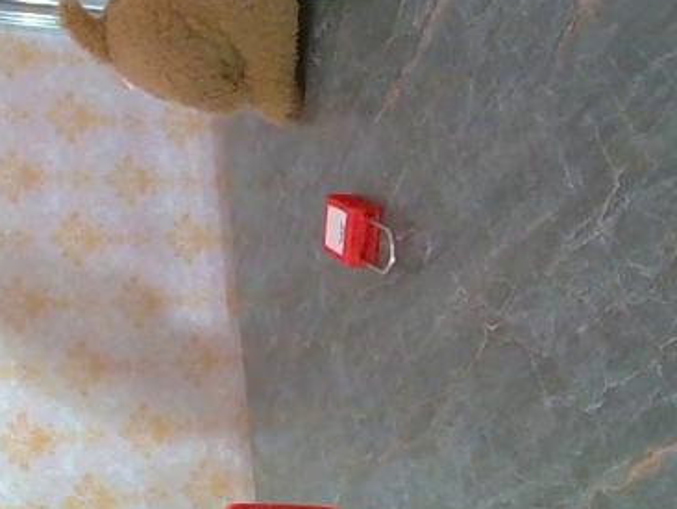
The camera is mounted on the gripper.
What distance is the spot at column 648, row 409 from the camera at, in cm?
25.8 centimeters
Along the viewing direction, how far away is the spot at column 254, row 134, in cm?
69.5 centimeters
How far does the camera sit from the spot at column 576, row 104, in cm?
29.4 centimeters
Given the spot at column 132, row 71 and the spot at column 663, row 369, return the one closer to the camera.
the spot at column 663, row 369
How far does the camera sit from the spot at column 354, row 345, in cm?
49.3 centimeters
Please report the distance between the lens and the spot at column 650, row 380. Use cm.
25.7 centimeters
